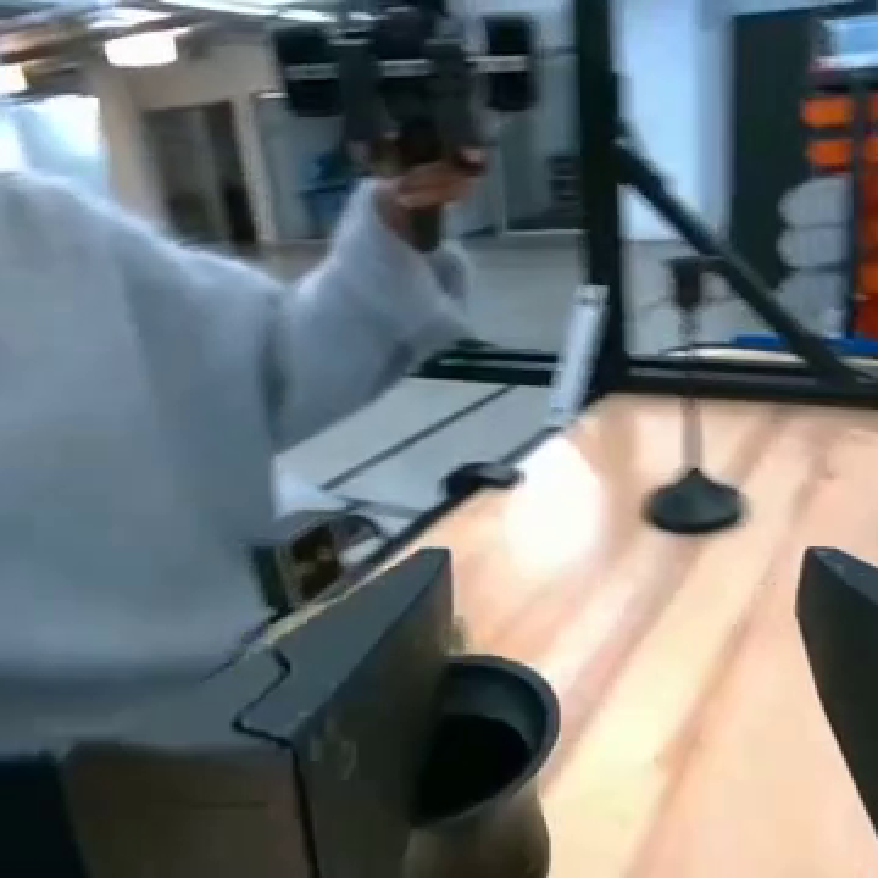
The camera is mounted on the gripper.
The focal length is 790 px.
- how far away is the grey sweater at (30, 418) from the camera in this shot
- Roughly 0.399 metres from the viewpoint.
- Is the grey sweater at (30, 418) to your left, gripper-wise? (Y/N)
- Y
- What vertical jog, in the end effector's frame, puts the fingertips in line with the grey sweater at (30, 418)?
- Go 0.072 metres down.
